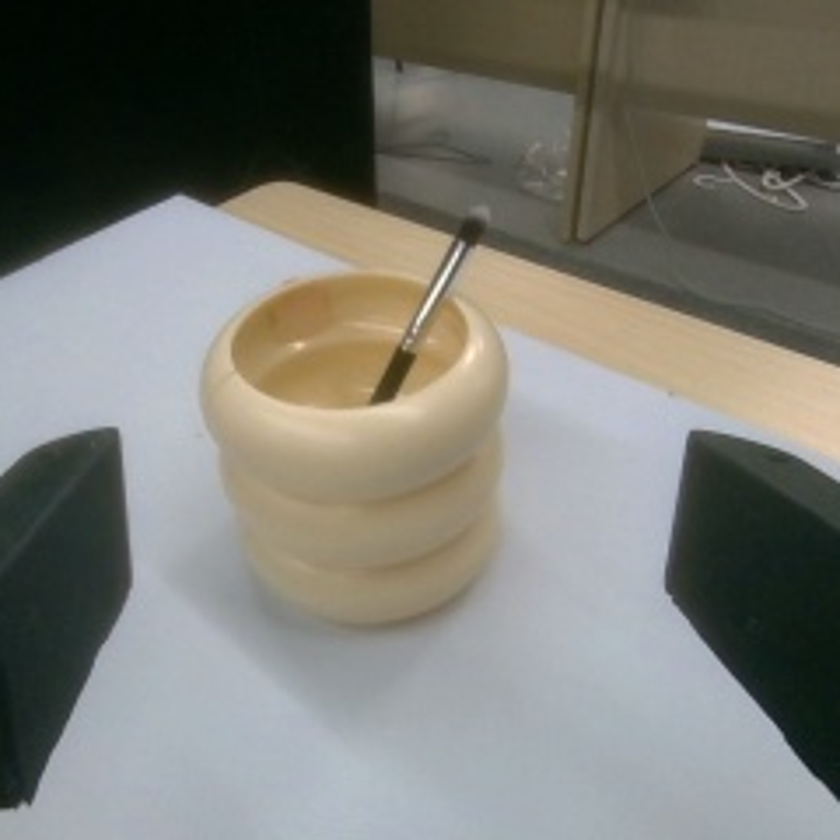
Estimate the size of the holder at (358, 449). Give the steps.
Real size ~ 12.8 cm
Edge pixels: (355, 271), (355, 624)
Apparent size = 624 - 271 = 353 px
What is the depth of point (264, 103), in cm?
125.4
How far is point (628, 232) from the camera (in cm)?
187.9
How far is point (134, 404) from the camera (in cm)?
39.6
